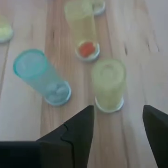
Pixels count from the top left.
Operator: Is the tool tip left of the green bottle at [42, 77]? Answer yes or no.
Robot: No
Operator: Give the horizontal offset in the image from the fingertips to the pale yellow bottle at [108, 85]. I need it in centimeters.
Robot: Left 0.8 centimetres
Operator: Given the wrist camera frame, should the end effector be moved up or down to point directly at the green bottle at [42, 77]?
Robot: Up
